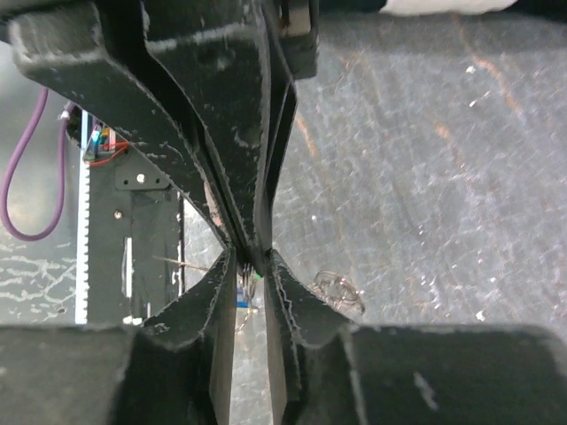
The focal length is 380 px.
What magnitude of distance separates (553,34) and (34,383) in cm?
67.7

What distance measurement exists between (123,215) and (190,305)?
0.407 m

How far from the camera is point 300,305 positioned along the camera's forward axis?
9.0cm

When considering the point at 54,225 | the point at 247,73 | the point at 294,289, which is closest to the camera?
the point at 247,73

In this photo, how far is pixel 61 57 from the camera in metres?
0.071

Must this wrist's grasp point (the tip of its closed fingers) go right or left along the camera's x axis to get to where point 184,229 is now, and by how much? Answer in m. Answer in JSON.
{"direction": "left", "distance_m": 0.109}

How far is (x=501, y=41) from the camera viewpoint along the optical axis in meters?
0.528

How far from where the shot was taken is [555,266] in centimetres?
48.4

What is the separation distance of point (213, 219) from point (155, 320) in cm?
6.1

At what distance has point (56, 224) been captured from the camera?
449 millimetres

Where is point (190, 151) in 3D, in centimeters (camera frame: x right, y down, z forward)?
(-2.7, -1.8, 11.0)

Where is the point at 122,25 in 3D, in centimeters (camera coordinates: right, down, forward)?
(-3.3, -3.9, 7.7)

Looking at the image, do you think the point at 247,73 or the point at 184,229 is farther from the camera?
the point at 184,229

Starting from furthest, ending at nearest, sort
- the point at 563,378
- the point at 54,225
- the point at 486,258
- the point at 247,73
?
the point at 486,258 → the point at 54,225 → the point at 247,73 → the point at 563,378

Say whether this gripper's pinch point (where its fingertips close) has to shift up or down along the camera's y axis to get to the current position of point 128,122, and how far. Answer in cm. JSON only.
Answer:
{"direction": "up", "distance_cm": 4.0}

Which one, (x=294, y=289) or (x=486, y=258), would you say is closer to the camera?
(x=294, y=289)

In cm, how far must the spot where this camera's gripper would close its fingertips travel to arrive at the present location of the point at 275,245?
31.9

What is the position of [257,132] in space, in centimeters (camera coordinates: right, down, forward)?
(-0.7, -2.2, 10.3)

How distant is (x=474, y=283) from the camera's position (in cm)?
47.5

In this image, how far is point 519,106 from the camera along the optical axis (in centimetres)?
51.5

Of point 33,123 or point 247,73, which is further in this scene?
point 33,123

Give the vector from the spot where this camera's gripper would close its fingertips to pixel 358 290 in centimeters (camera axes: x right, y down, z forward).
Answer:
(10.2, 7.6, 31.6)

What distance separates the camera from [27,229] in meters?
0.448

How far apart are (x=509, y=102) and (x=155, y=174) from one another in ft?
1.517

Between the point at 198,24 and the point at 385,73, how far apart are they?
49.1 cm

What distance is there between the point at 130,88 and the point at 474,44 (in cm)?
56.2

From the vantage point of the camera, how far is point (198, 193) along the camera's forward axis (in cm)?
12.6
